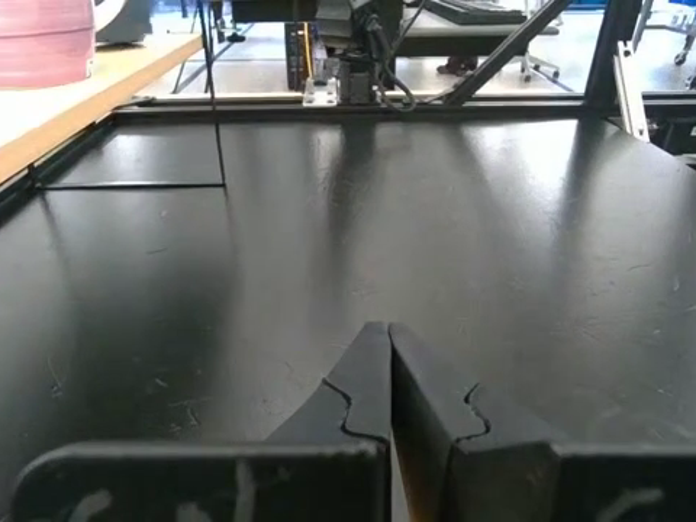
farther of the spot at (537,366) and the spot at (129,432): the spot at (537,366)
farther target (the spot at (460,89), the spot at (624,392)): the spot at (460,89)
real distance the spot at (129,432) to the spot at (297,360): 98 millimeters
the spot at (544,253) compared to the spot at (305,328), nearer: the spot at (305,328)
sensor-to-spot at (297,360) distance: 284 millimeters
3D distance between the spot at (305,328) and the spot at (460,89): 553 millimeters
